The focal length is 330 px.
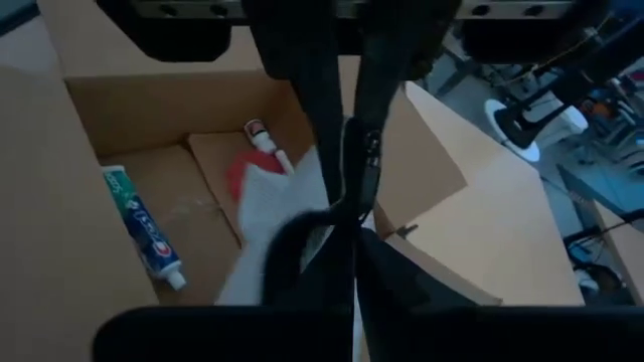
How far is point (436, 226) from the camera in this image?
0.818 metres

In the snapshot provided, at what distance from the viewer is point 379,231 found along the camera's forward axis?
0.492 m

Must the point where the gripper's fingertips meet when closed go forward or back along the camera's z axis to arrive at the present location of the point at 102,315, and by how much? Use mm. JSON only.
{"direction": "forward", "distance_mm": 131}

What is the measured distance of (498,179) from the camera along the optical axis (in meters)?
1.145

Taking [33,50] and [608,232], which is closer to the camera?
[33,50]

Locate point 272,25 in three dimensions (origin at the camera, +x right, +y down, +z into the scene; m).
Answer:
(-0.018, -0.055, 0.115)

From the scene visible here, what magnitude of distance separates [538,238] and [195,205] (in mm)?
1086

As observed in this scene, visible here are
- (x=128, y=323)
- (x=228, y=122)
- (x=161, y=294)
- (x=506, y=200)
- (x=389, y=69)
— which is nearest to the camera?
(x=128, y=323)

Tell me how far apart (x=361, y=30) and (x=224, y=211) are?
45.8cm

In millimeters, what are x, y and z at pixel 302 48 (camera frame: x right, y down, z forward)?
(-8, -48, 117)

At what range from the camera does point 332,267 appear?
7.3 centimetres

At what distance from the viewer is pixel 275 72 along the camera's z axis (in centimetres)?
12.5

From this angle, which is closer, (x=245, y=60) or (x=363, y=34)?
(x=363, y=34)

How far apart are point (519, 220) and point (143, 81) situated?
1.126 meters

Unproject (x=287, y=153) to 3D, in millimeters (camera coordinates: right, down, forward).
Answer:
(-67, -53, 603)

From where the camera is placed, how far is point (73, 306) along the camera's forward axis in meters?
0.234

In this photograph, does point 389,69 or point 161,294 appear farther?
point 161,294

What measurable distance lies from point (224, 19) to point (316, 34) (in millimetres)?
49

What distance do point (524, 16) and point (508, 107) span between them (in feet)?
5.902

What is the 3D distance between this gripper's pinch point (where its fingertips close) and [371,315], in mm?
31

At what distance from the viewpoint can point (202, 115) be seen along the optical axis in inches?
20.54

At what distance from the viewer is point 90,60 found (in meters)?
0.360

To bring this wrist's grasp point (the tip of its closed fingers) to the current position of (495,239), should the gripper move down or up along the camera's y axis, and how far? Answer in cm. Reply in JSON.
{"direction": "down", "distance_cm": 14.7}

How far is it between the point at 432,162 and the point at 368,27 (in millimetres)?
423

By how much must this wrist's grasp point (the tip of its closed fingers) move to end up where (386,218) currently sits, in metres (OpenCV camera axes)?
(0.082, 0.035, 0.372)

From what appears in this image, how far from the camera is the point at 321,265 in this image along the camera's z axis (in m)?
0.075

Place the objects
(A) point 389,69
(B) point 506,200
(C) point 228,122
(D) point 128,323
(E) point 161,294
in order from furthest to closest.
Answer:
1. (B) point 506,200
2. (C) point 228,122
3. (E) point 161,294
4. (A) point 389,69
5. (D) point 128,323
